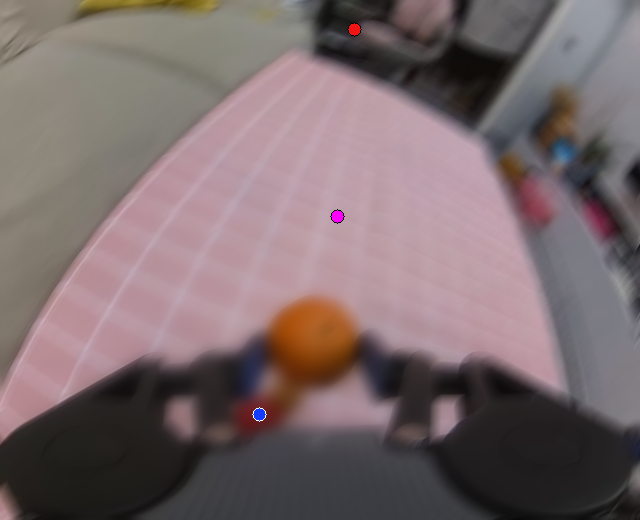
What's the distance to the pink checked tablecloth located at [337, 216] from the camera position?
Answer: 37 cm
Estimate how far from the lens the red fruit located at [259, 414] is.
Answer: 19 cm
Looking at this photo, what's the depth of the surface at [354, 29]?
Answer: 200 cm
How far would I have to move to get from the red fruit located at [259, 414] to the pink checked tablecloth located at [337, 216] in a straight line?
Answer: 24 cm
